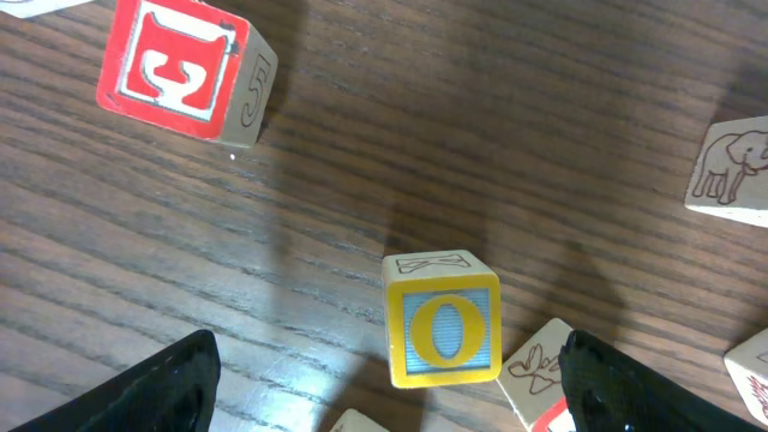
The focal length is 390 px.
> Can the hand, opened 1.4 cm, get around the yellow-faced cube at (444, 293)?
No
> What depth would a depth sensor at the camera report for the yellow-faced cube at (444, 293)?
About 9.9 cm
